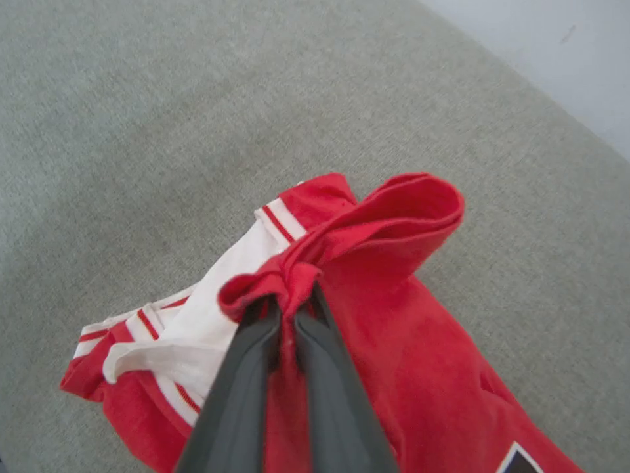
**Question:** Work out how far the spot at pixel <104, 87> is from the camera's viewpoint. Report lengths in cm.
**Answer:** 20.3 cm

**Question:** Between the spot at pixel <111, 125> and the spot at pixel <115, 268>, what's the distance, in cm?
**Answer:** 9.5 cm

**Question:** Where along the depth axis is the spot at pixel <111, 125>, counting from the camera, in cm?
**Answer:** 19.5 cm

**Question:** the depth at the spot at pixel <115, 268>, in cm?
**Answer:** 16.7 cm

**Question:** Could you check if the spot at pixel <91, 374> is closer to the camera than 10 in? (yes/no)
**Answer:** yes

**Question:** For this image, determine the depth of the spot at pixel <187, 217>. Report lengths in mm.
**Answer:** 180 mm

